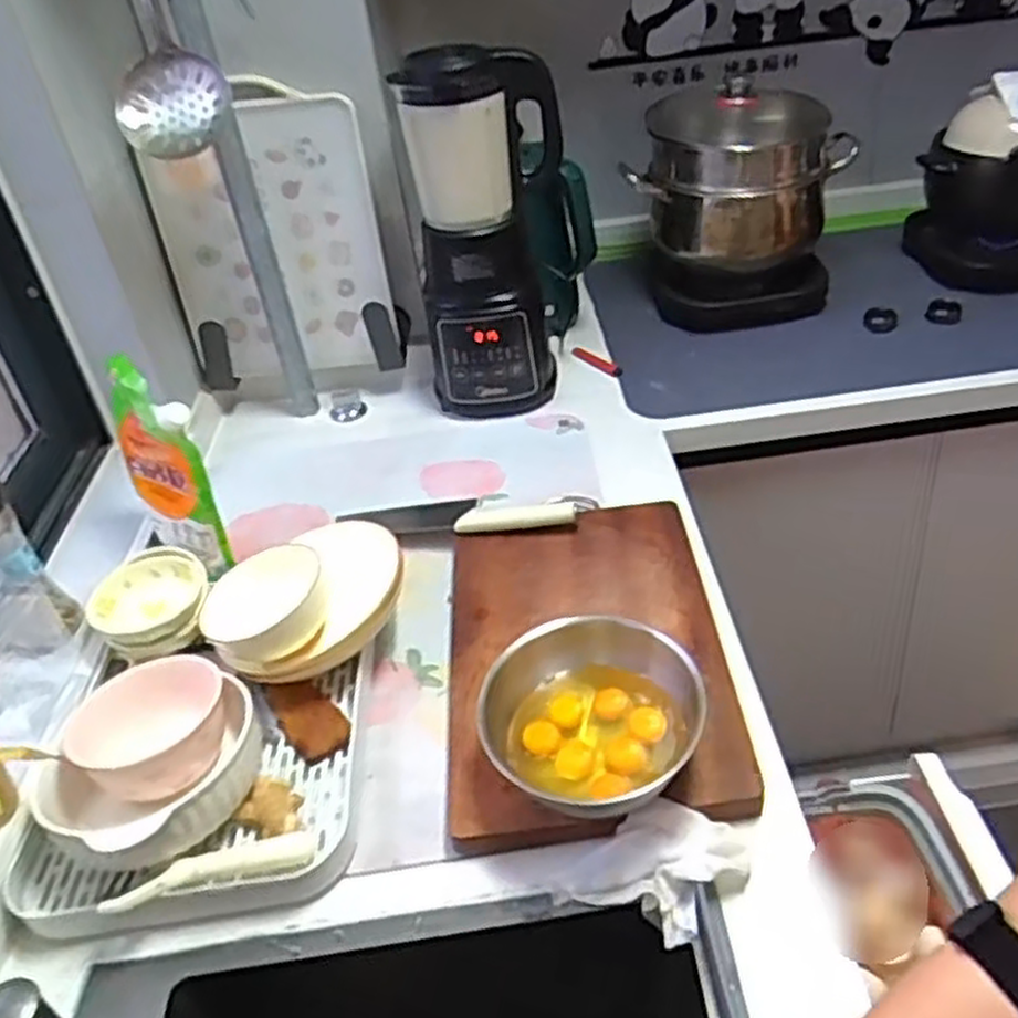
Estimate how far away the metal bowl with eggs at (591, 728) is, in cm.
67.9
